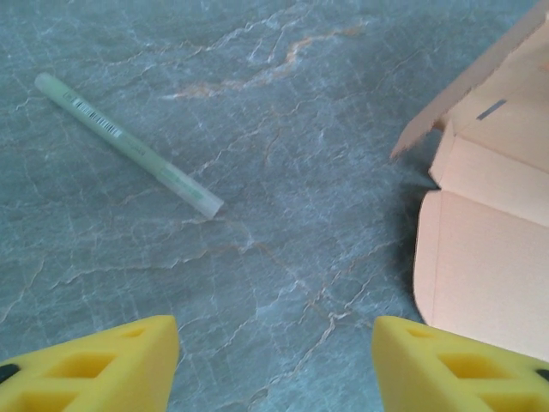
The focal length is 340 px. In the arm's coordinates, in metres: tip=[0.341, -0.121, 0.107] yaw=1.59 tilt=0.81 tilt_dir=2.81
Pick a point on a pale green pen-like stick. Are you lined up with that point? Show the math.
Pale green pen-like stick: pixel (129, 142)
Where the gripper would land if it went straight down: (216, 322)
Offset right in the picture ≈ -0.052 m
Offset up in the picture ≈ 0.096 m
Picture right, in the arm's axes = (cos(yaw), sin(yaw)) = (cos(1.59), sin(1.59)) = (-0.019, 1.000)
Picture up, in the arm's axes = (-sin(yaw), cos(yaw)) = (-1.000, -0.019)
Move = offset right * picture right + offset up * picture up = -0.052 * (-0.019, 1.000) + 0.096 * (-1.000, -0.019) = (-0.095, -0.054) m
Goal = tip + move = (0.341, -0.121) + (-0.095, -0.054) = (0.246, -0.175) m
Length of the move = sqrt((-0.095)^2 + (-0.054)^2) = 0.109 m
Lined up (within 0.02 m)? 0.109 >= 0.02, so no
